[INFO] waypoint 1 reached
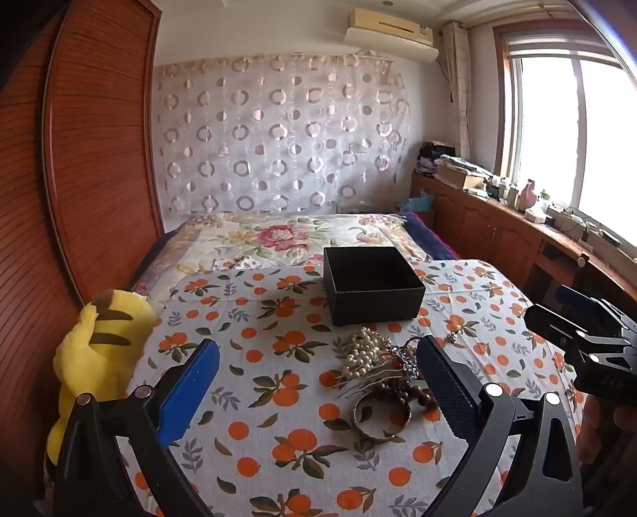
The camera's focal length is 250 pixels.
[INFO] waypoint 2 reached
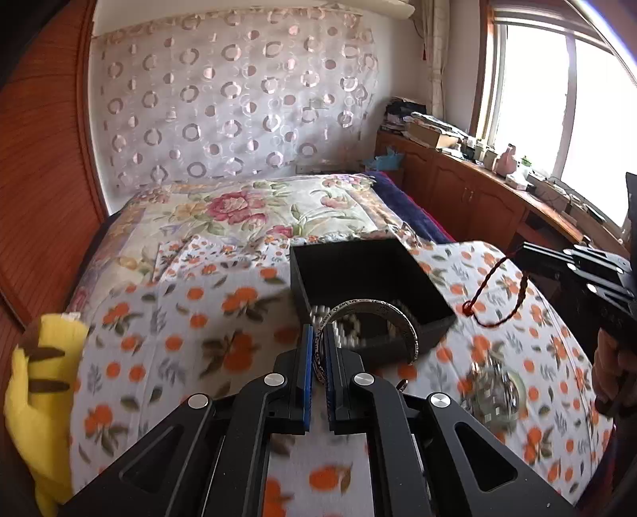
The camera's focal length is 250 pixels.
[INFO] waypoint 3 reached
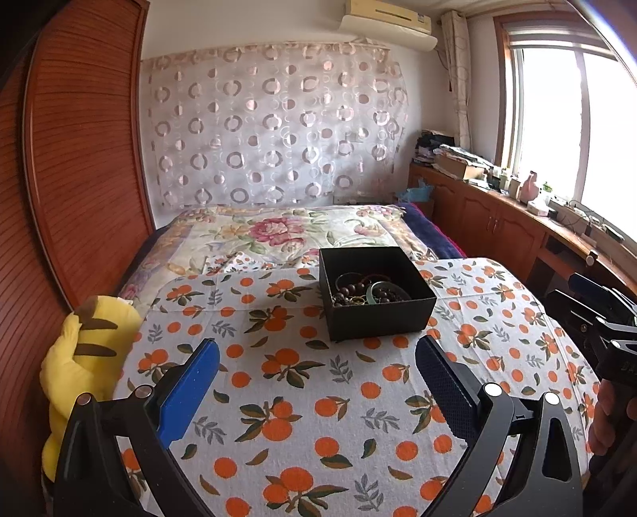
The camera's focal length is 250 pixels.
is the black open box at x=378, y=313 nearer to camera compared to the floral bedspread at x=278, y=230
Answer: Yes.
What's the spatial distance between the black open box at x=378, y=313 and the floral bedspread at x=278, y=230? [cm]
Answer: 97.3 cm.
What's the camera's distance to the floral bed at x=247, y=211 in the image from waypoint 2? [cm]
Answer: 97.6 cm.
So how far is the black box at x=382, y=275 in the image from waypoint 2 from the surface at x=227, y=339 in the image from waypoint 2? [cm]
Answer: 19.4 cm.
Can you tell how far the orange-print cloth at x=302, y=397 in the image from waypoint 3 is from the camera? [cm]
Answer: 22.1 cm.
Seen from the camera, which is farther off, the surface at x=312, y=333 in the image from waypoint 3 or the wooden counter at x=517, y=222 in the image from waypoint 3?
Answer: The wooden counter at x=517, y=222 in the image from waypoint 3.
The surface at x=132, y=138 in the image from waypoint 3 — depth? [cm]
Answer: 78.7 cm.
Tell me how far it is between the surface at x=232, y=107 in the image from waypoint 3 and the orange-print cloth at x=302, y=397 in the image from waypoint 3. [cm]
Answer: 209.1 cm.
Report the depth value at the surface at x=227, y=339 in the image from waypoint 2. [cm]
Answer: 22.4 cm.
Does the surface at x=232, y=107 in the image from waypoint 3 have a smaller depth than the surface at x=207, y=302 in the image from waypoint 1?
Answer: No.
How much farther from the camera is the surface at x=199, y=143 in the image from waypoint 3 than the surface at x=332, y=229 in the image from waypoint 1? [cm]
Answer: 34.3 cm.
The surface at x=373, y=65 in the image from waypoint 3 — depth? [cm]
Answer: 152.0 cm.
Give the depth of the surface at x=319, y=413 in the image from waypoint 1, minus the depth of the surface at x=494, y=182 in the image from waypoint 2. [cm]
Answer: -83.6 cm.
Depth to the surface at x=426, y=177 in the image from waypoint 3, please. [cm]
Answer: 190.4 cm.
